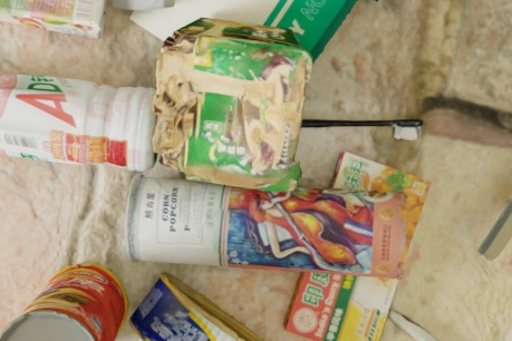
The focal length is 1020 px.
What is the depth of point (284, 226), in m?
0.771
